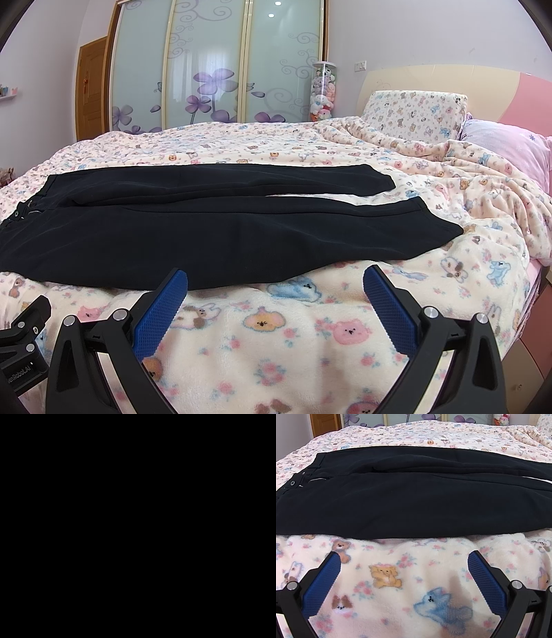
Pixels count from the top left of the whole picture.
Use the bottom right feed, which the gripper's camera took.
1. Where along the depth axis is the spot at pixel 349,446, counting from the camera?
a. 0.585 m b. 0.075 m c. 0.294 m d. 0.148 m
a
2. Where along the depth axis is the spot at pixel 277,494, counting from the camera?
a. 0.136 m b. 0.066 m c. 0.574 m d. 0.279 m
d
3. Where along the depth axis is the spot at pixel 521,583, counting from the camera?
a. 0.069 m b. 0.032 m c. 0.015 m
a
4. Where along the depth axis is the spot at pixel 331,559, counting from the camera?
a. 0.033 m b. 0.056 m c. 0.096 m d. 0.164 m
c
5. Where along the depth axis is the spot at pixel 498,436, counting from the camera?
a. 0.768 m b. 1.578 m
a
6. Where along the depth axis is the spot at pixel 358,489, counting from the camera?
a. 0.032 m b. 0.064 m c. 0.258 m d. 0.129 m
c
